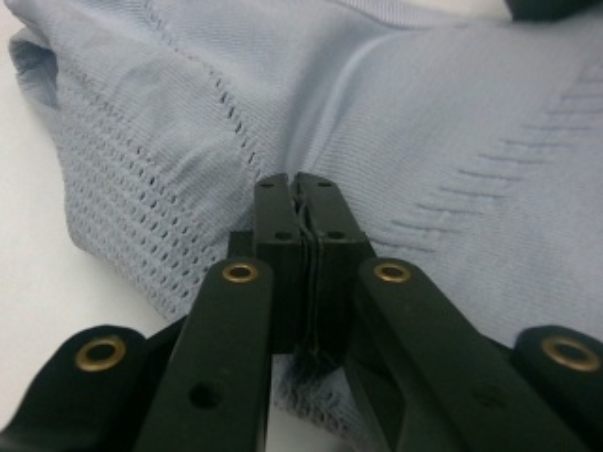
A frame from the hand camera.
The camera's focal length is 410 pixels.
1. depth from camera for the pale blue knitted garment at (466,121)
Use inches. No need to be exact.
Its depth is about 4 inches.
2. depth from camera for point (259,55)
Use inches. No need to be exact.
Its depth is about 5 inches.
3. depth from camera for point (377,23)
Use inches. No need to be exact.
Its depth is about 6 inches.
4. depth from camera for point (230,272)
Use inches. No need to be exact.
Its depth is about 3 inches.
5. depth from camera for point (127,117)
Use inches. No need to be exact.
Its depth is about 4 inches.
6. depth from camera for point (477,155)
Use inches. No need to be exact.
Its depth is about 4 inches.
